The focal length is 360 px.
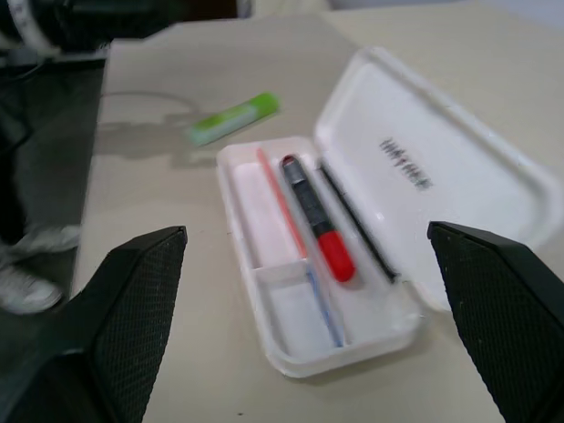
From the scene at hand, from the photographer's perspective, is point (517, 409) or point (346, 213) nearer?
point (517, 409)

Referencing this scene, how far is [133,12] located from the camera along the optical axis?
0.849ft

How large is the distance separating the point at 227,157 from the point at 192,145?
2.38 inches

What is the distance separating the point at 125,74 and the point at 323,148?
313mm

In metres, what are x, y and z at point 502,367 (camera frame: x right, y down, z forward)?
(0.043, 0.031, 0.070)

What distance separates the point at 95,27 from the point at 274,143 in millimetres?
165

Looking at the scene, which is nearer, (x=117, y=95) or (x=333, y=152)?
(x=333, y=152)

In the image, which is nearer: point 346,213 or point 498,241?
point 498,241

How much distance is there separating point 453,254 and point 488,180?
0.414 feet

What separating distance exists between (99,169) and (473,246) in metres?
0.320

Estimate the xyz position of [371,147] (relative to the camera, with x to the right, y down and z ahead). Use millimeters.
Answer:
(67, -48, 269)

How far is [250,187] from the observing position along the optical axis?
29.1 centimetres

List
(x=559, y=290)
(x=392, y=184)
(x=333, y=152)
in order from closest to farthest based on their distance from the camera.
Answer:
(x=559, y=290), (x=392, y=184), (x=333, y=152)

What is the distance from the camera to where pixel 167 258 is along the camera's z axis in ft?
0.289

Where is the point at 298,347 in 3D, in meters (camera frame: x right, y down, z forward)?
(0.009, 0.074, 0.194)

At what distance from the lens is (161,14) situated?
10.43 inches

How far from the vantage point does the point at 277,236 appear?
0.254 m

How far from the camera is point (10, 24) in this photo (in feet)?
0.898

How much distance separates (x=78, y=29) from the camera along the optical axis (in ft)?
0.890

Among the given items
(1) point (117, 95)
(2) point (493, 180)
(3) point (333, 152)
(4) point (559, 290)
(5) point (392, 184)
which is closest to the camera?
(4) point (559, 290)

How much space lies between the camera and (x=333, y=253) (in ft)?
0.745

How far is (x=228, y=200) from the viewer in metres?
0.274

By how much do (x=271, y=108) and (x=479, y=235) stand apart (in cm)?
33.8
